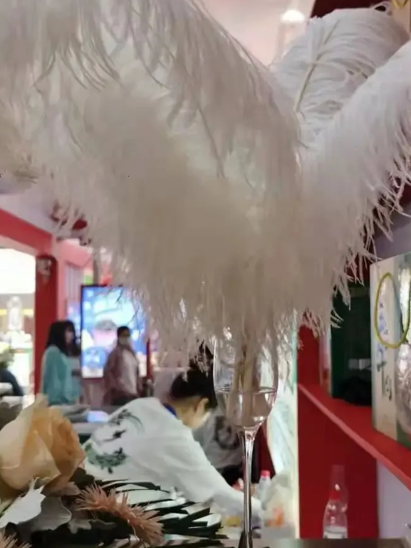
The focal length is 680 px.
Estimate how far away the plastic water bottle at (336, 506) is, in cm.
157.7
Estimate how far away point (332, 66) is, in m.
0.769
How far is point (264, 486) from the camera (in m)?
2.197
